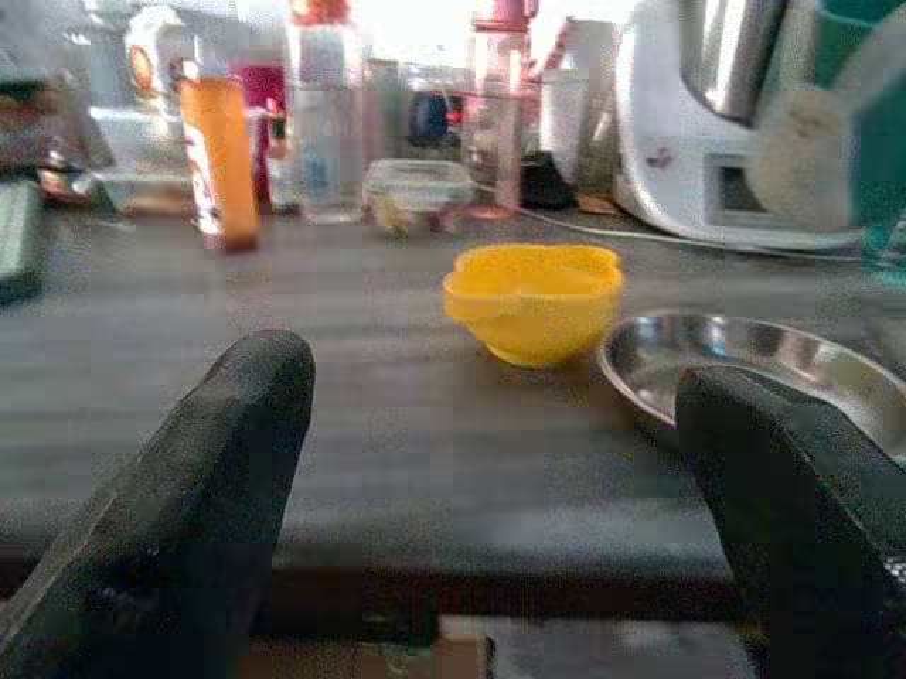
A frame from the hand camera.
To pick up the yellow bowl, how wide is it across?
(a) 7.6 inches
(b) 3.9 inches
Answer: (b) 3.9 inches
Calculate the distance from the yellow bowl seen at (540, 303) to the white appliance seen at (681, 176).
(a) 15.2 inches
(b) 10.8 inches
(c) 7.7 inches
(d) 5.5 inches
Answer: (a) 15.2 inches
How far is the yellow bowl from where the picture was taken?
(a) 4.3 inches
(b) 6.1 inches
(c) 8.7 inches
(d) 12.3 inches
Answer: (d) 12.3 inches
